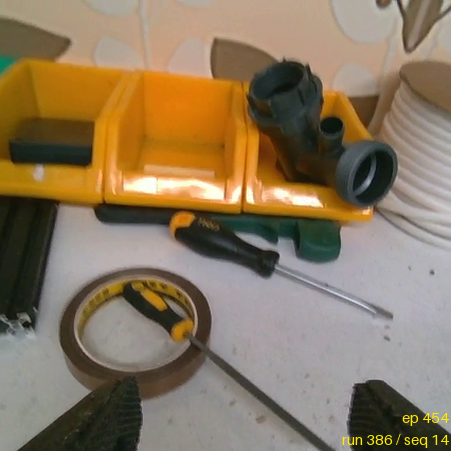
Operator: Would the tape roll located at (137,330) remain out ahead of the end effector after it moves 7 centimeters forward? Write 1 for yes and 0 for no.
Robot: 1
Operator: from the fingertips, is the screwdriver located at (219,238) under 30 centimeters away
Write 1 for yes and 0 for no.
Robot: 1
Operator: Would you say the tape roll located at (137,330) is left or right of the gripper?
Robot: left
